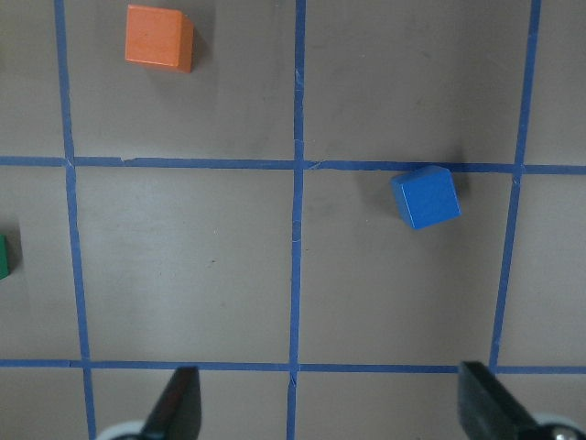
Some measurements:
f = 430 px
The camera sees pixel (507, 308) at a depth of 49.2 cm.
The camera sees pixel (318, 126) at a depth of 45.1 cm.
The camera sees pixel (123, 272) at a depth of 48.2 cm.
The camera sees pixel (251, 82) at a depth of 44.2 cm.
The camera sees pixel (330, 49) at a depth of 43.6 cm.
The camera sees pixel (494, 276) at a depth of 48.4 cm.
